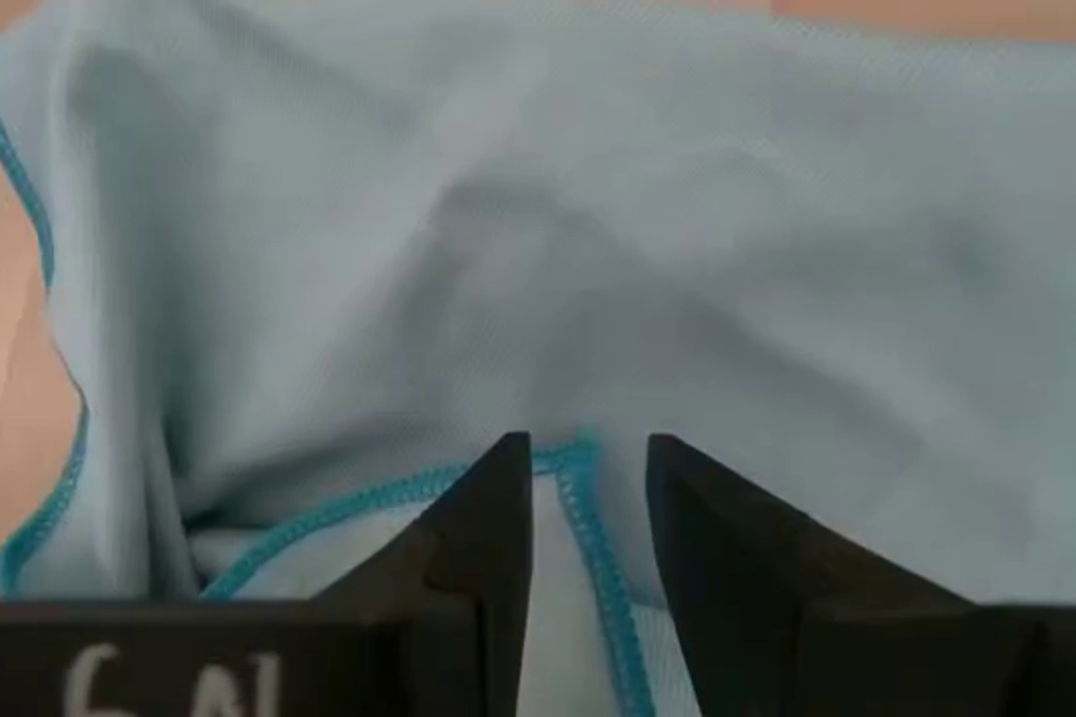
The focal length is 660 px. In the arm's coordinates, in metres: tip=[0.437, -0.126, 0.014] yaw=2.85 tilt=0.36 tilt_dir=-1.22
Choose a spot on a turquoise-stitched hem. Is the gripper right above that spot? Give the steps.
Turquoise-stitched hem: at (580, 494)
Spot straight below the gripper: (593, 442)
Gap right in the image ≈ -0.002 m
Gap up in the image ≈ -0.011 m
Image right, in the arm's axes = (cos(yaw), sin(yaw)) = (cos(2.85), sin(2.85)) = (-0.958, 0.287)
Image up, in the arm's axes = (-sin(yaw), cos(yaw)) = (-0.287, -0.958)
Move = gap right · image right + gap up · image up = -0.002 · (-0.958, 0.287) + (-0.011) · (-0.287, -0.958) = (0.005, 0.010) m
New position = tip + move = (0.437, -0.126) + (0.005, 0.010) = (0.442, -0.116) m
Length of the move = √(0.005² + 0.010²) = 0.011 m
Lined up (within 0.02 m)? 0.011 < 0.02, so yes
